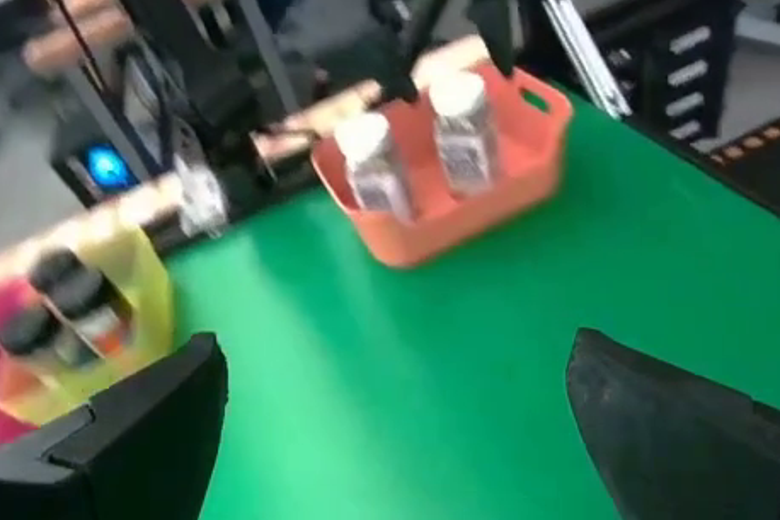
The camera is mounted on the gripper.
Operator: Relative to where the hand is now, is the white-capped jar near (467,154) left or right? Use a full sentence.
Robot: For alignment with the white-capped jar near (467,154), the direction of travel is right.
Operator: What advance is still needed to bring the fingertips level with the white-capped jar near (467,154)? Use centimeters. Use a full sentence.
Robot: Along the gripper's pointing direction, the white-capped jar near (467,154) lies ahead of the fingertips by 37.5 centimeters.
